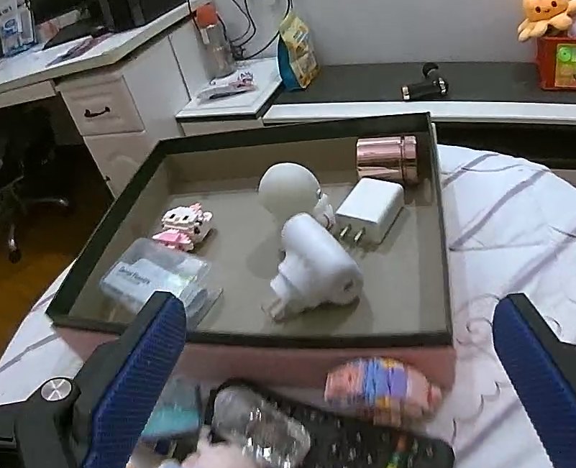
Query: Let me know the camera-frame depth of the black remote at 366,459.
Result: 21.5 cm
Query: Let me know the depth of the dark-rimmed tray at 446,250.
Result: 25.5 cm
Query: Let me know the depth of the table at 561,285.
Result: 26.2 cm
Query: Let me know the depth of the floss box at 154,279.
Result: 32.4 cm
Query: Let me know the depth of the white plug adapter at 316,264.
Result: 28.1 cm
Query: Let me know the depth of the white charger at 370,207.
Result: 33.8 cm
